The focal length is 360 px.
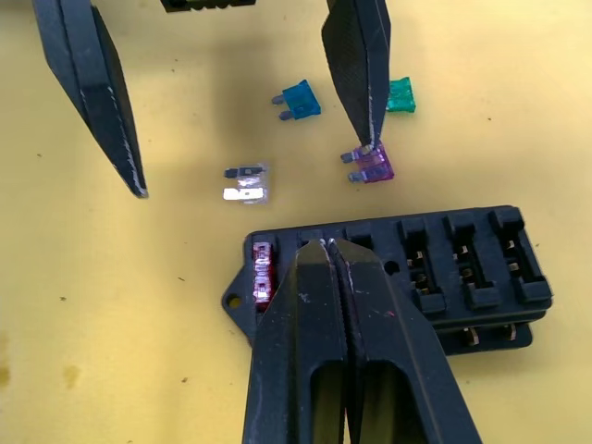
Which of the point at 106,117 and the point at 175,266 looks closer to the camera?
the point at 106,117

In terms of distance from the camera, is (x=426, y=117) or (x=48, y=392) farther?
(x=426, y=117)

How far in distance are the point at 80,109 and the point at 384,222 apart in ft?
0.326

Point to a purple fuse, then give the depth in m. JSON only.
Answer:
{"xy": [372, 165], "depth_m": 0.154}

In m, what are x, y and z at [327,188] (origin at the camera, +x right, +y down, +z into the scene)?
(0.012, -0.013, 0.156)

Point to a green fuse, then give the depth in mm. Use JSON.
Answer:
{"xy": [400, 95], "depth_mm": 169}

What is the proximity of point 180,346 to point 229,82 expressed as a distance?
0.391 ft

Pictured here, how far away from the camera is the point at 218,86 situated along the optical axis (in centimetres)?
17.4

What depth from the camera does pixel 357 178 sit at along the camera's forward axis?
0.155m

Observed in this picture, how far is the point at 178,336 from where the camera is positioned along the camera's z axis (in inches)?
5.08

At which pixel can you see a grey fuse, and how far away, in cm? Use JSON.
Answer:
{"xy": [245, 183], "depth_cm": 15.1}

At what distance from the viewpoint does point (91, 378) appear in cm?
12.3

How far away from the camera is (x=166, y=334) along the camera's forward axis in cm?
12.9

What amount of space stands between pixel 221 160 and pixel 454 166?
0.101 metres

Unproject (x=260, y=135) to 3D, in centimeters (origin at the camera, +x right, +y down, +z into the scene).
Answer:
(-1.7, -3.7, 16.5)

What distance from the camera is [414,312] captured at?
0.068 metres

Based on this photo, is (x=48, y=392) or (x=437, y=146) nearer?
(x=48, y=392)

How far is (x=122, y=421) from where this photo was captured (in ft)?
0.388

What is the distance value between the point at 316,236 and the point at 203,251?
46 millimetres

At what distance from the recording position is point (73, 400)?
120 mm

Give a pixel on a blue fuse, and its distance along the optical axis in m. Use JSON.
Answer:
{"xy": [300, 99], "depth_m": 0.166}
